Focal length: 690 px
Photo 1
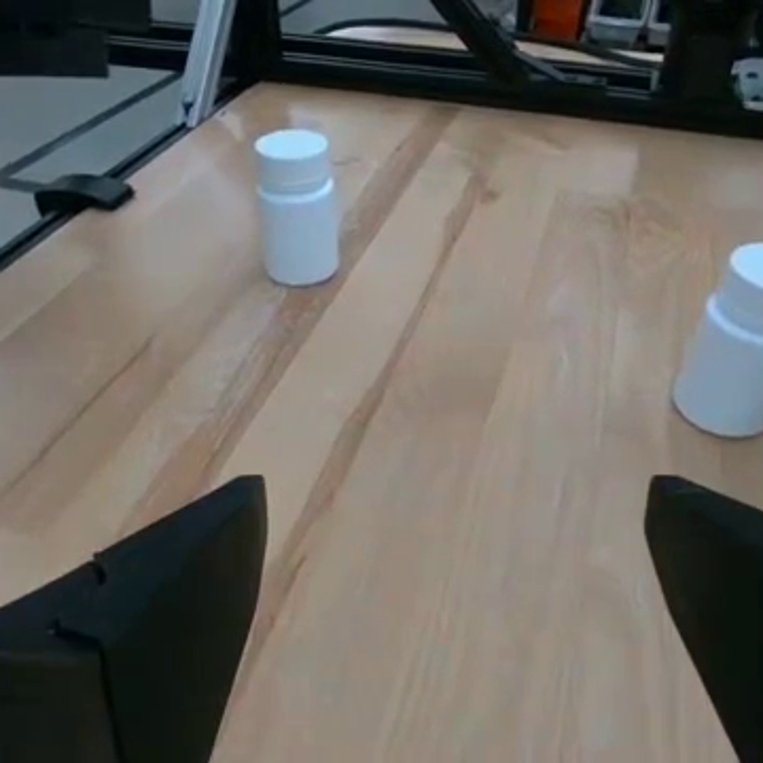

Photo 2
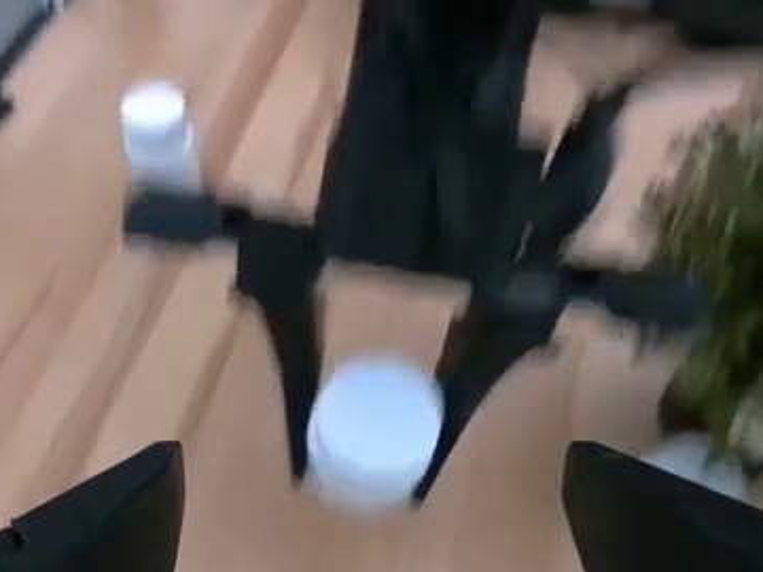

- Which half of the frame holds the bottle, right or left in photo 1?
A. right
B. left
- A
